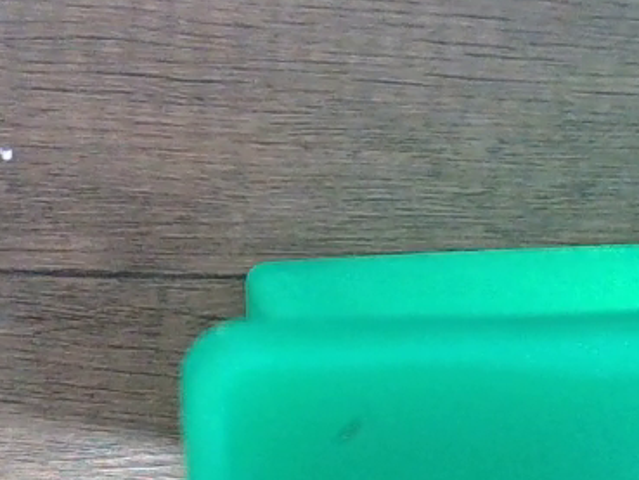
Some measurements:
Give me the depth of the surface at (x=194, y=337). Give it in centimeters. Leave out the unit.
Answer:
10.4
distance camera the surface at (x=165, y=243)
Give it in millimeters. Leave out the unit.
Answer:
101
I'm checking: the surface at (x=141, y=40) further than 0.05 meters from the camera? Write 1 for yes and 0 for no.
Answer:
1
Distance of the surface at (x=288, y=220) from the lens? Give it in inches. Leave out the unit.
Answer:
4.1
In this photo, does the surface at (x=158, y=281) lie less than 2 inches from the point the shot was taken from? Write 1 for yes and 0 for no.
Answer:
0
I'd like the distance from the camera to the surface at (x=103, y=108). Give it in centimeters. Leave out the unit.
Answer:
9.7
